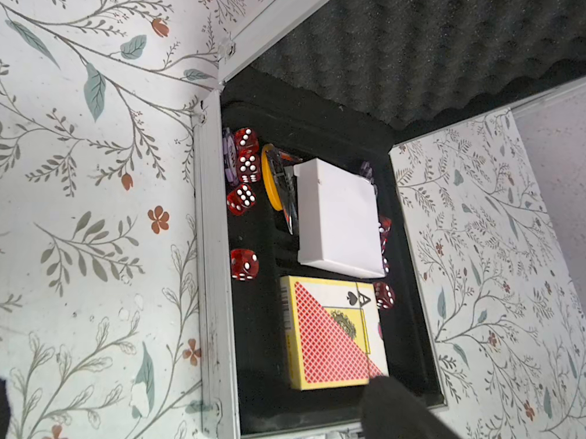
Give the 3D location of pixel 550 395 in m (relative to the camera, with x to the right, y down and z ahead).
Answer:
(0.287, 0.187, 0.572)

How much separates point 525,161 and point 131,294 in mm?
754

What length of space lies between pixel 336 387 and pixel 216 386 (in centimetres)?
9.5

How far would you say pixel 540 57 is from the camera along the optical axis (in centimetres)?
30.8

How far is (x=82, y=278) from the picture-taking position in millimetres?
203

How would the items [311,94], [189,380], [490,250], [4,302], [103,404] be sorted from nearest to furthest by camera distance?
[4,302] < [103,404] < [189,380] < [311,94] < [490,250]

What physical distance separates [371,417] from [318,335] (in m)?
0.18

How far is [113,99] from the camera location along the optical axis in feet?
0.80

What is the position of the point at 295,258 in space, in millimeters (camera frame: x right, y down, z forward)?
(-2, 26, 301)

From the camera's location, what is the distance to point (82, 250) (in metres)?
0.21

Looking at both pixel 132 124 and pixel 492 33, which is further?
pixel 492 33

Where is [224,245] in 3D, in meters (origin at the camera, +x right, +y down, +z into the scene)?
(-0.044, 0.015, 0.243)

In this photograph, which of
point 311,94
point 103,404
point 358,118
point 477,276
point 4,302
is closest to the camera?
point 4,302

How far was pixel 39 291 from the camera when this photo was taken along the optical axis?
18.5 cm

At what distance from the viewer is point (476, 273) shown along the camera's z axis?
53.3 cm

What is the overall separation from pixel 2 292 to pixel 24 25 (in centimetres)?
15.9

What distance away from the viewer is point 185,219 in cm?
26.3

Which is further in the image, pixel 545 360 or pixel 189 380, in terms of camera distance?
pixel 545 360

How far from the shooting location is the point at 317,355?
27.6 centimetres

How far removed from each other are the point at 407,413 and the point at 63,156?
21.0 cm

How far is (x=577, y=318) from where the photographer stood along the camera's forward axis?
71.1 centimetres

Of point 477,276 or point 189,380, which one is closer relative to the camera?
point 189,380

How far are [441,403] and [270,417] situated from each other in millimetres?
169
